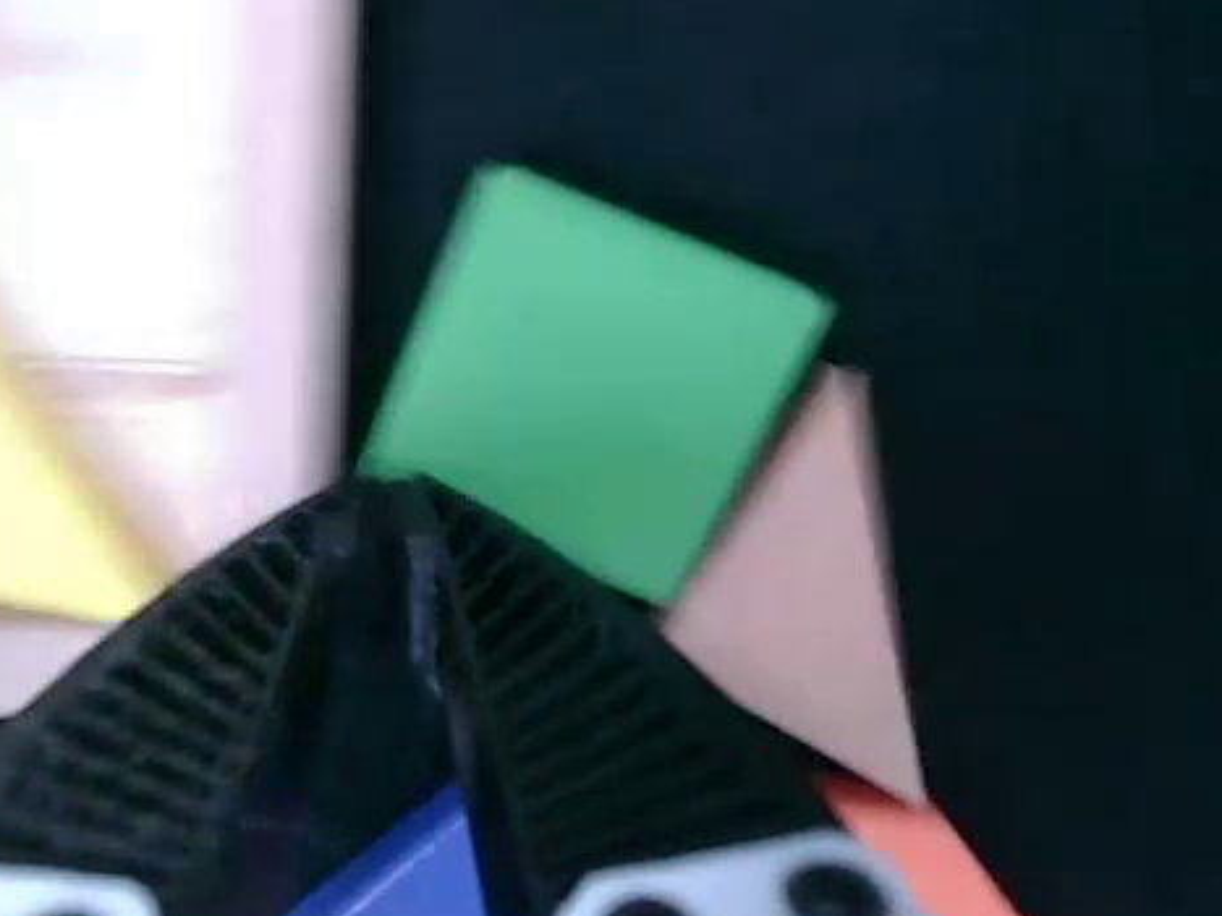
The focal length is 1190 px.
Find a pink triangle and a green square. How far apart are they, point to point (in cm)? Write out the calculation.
Pink triangle: pixel (809, 590), depth: about 12.5 cm
Green square: pixel (600, 378), depth: about 11.7 cm
Gap across the image: about 3.2 cm
Depth gap = 12.5 - 11.7 = 0.8 cm
Distance = sqrt(gap across the image^2 + depth gap^2) = sqrt(3.2^2 + 0.8^2) = 3.3 cm
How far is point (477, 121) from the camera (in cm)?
12.0
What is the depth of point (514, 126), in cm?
12.0
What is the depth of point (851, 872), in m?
0.077
